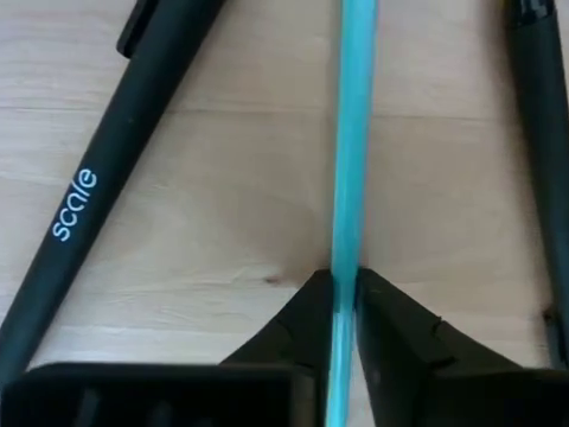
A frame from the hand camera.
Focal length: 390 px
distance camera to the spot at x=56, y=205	4 in
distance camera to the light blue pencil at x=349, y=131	4 in
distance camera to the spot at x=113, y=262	4 in
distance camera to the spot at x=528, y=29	3 in
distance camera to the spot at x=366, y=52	3 in
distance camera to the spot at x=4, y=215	4 in
